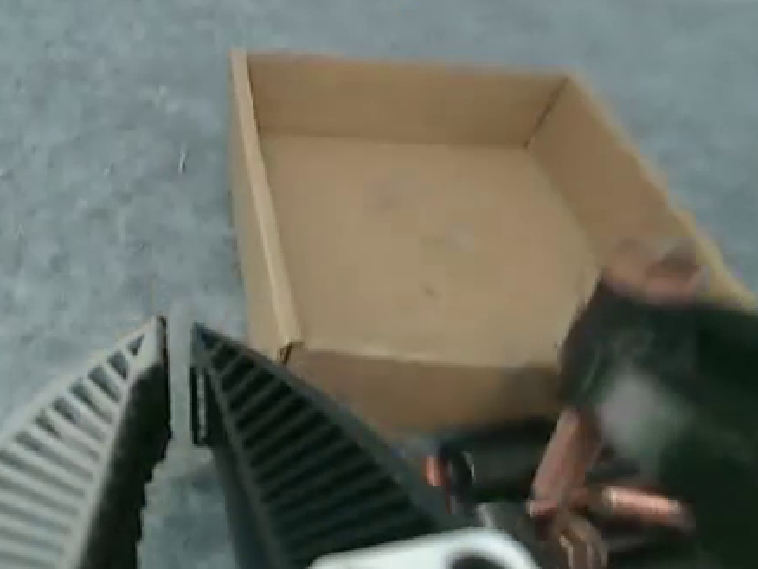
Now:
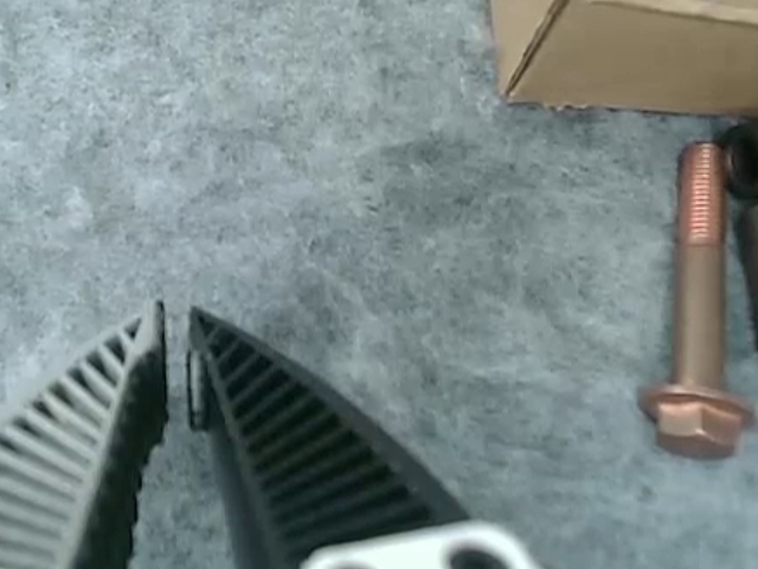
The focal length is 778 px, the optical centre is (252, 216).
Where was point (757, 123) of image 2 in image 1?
[463, 438]
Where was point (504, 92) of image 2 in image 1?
hidden
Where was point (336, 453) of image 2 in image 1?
on the gripper
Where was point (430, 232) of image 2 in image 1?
[208, 556]
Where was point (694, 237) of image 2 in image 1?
hidden
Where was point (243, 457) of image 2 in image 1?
on the gripper
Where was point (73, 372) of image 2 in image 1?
on the gripper
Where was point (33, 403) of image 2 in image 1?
on the gripper
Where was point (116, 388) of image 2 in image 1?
on the gripper
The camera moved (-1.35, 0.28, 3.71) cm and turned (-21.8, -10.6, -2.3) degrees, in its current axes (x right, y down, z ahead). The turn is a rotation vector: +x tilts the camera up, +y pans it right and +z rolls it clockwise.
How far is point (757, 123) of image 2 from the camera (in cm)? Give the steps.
Same point in image 1: (463, 438)
Lens distortion: small
Without the rotation = (463, 438) rotated by (21.8, 10.6, 2.3) degrees = (614, 151)
Shift in x = 614 − 757 = -143 px
Pixels from centre = 614 − 252 = 362 px
Depth = (focal length × move right − pixels from centre × move ahead) / shift = (778 × (-1.35) − 362 × 3.71) / (-143) = (-1050.3 − 1343.02) / (-143) = -2393.32 / (-143) = 16.7 cm
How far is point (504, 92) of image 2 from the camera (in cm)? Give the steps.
Same point in image 1: hidden, so can't triangulate
Depth ≈ 18.0 cm
